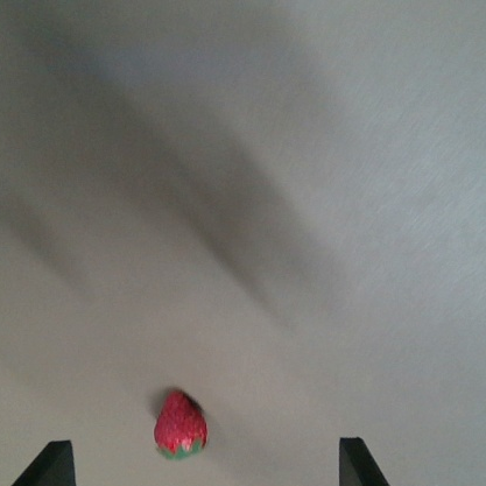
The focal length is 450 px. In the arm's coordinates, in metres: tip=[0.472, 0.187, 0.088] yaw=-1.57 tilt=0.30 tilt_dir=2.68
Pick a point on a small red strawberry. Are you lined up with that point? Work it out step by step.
Small red strawberry: pixel (181, 431)
Spot straight below the gripper: (237, 330)
Error right in the image ≈ -0.029 m
Error up in the image ≈ -0.053 m
Image right, in the arm's axes = (cos(yaw), sin(yaw)) = (cos(-1.57), sin(-1.57)) = (0.001, -1.000)
Image up, in the arm's axes = (-sin(yaw), cos(yaw)) = (1.000, 0.001)
Move = error right * image right + error up * image up = -0.029 * (0.001, -1.000) + (-0.053) * (1.000, 0.001) = (-0.053, 0.029) m
Target = tip + move = (0.472, 0.187) + (-0.053, 0.029) = (0.419, 0.216) m
Distance to move = sqrt((-0.053)^2 + 0.029^2) = 0.060 m
Lined up (within 0.02 m)? 0.060 >= 0.02, so no
